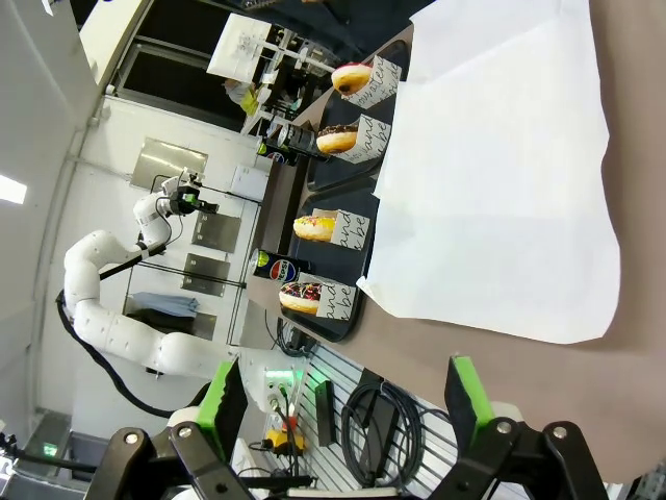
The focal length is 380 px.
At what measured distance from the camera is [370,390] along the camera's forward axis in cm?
68.6

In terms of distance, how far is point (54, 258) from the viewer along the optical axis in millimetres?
3294

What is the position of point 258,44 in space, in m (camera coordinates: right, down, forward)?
(-0.507, -1.438, 2.229)

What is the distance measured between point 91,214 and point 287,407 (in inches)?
143.27

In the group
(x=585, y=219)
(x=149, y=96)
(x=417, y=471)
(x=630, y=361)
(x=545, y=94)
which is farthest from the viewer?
(x=149, y=96)

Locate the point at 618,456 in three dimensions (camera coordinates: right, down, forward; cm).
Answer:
(20.2, 14.1, 18.4)

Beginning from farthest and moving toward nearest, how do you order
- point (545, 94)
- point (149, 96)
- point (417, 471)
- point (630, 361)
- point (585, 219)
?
point (149, 96) > point (417, 471) > point (545, 94) > point (585, 219) > point (630, 361)

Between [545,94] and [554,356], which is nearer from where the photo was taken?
[554,356]

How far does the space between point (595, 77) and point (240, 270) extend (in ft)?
13.886

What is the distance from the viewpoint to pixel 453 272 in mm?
367

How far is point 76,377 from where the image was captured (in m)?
3.418

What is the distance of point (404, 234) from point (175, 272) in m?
3.958

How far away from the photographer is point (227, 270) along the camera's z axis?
4.189 m

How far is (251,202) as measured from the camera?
424.2 centimetres

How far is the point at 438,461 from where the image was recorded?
513mm

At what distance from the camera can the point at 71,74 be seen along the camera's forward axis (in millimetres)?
2254

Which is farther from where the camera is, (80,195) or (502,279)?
(80,195)

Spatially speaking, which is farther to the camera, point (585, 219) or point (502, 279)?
point (502, 279)

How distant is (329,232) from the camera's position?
0.571m

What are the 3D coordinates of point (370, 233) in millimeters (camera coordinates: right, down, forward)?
(55, -35, 555)

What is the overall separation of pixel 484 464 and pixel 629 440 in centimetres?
21.8

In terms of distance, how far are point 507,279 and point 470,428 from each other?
237 mm

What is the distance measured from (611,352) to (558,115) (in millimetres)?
207
